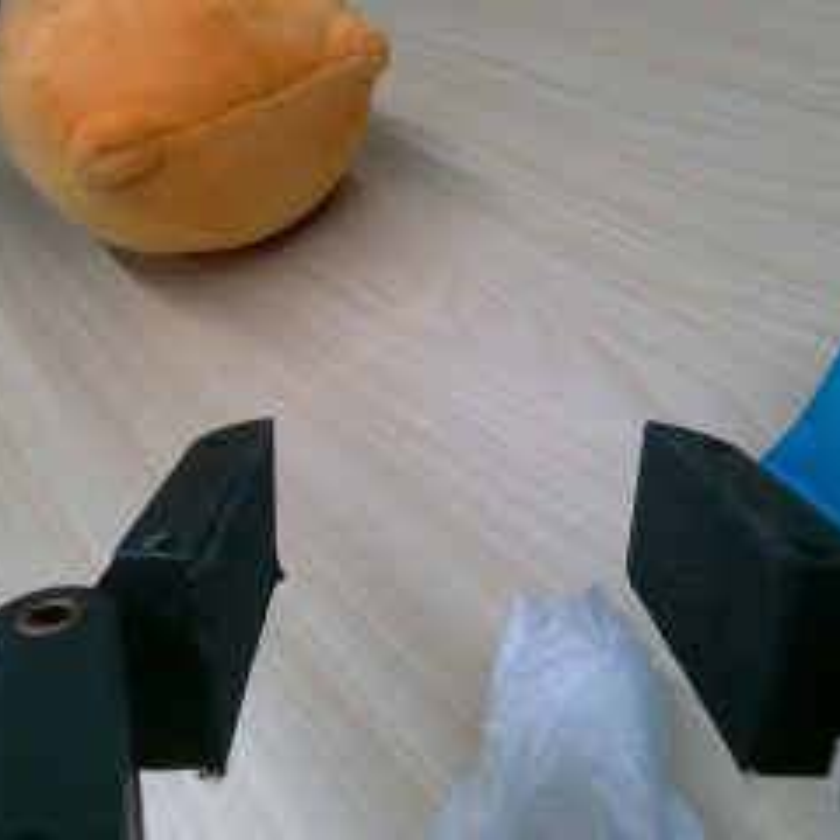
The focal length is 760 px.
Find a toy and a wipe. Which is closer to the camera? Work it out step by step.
Toy: at (183, 106), depth ≈ 22.6 cm
Wipe: at (568, 778), depth ≈ 12.7 cm
Depths: 12.7 < 22.6
Closer: wipe
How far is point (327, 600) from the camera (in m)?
0.191
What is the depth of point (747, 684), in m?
0.074
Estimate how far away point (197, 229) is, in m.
0.258
